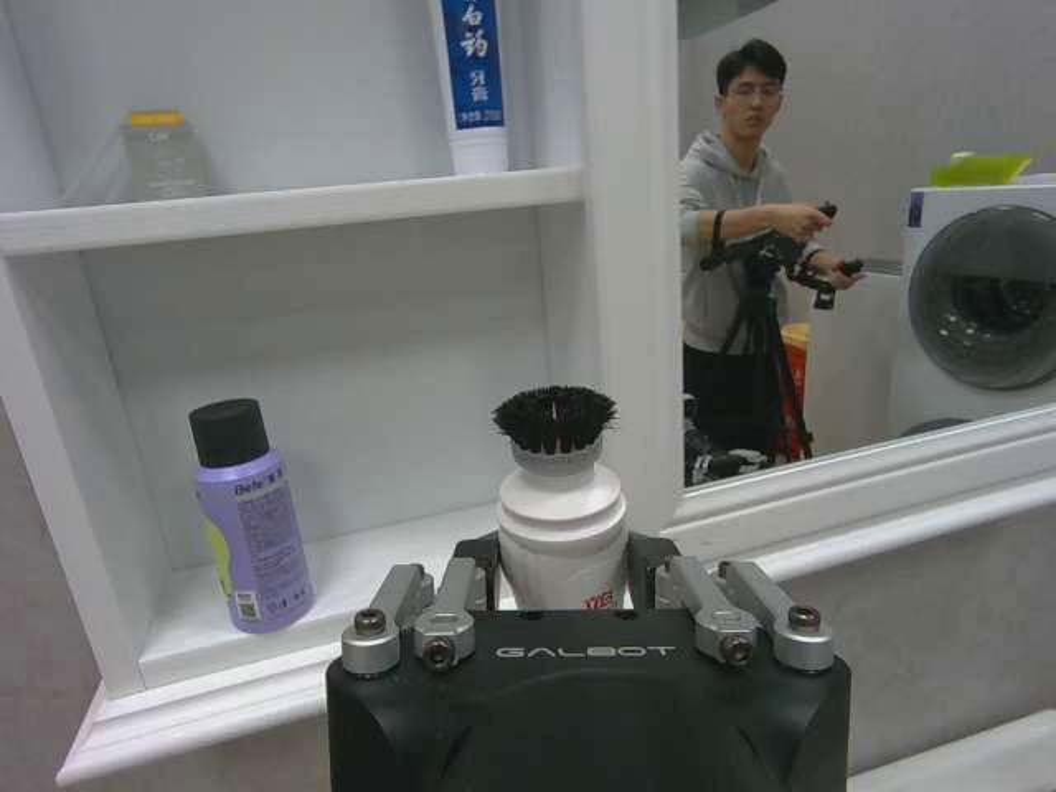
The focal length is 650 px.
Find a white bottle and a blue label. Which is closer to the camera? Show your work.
White bottle: pixel (563, 507), depth ≈ 19.0 cm
Blue label: pixel (485, 111), depth ≈ 36.3 cm
Depths: 19.0 < 36.3
Closer to the camera: white bottle
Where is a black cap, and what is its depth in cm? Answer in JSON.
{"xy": [228, 433], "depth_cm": 32.9}
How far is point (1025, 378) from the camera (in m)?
1.555
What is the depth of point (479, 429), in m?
0.462
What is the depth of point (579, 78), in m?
0.312
